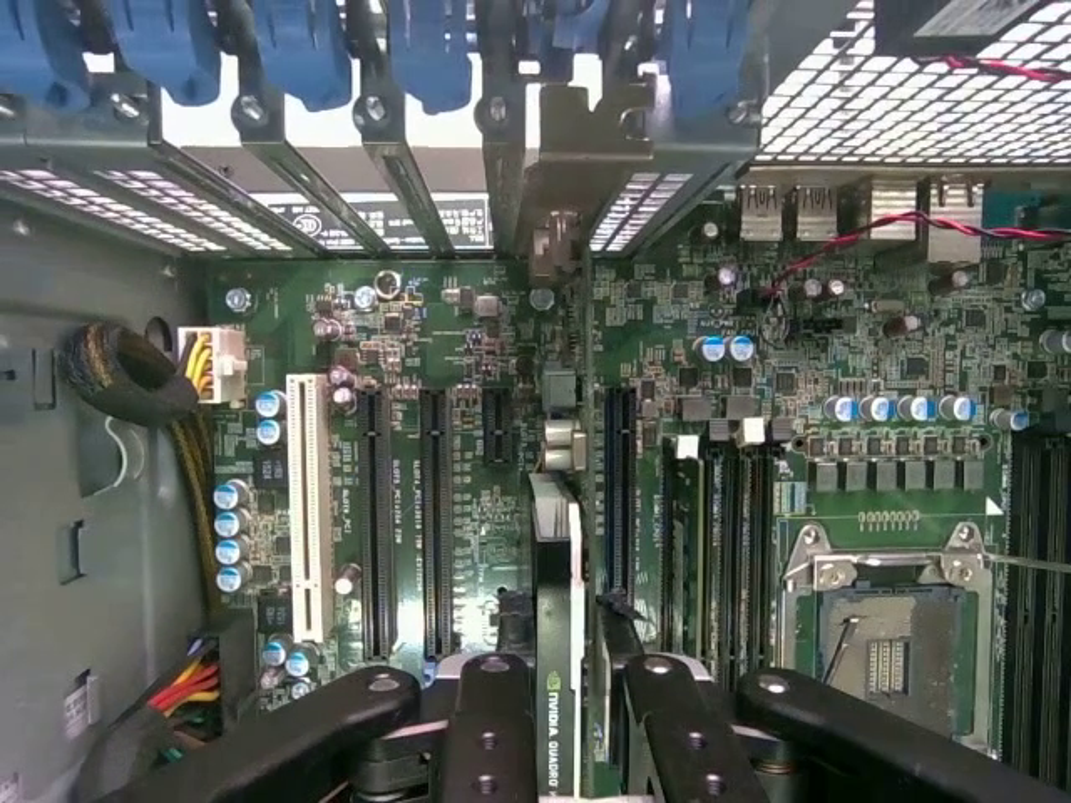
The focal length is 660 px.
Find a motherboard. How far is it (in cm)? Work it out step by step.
Location: (797, 467)
Edge pixels: (218, 519), (1042, 495)
Apparent span = √((1042 − 218)² + (519 − 495)²) = 824 px
Physical span ≈ 28.0 cm
Distance = focal length × physical span ÷ apparent span = 660 × 28.0 ÷ 824 = 22.4 cm
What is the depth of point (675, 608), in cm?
22.5
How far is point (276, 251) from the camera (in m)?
0.20
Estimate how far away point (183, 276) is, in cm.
21.2
